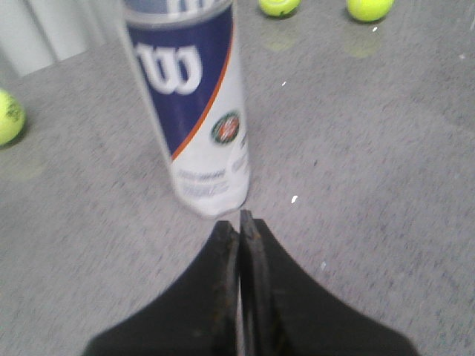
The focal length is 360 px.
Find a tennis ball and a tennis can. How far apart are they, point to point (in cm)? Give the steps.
Tennis ball: at (369, 12), depth ≈ 54.1 cm
Tennis can: at (180, 42), depth ≈ 20.0 cm
Gap in the image plane ≈ 27.3 cm
Depth gap = 54.1 - 20.0 = 34.1 cm
Total distance = √(gap in the image plane² + depth gap²) = √(27.3² + 34.1²) = 43.7 cm
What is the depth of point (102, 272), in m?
0.33
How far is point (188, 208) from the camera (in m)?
0.37
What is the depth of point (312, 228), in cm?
33.8
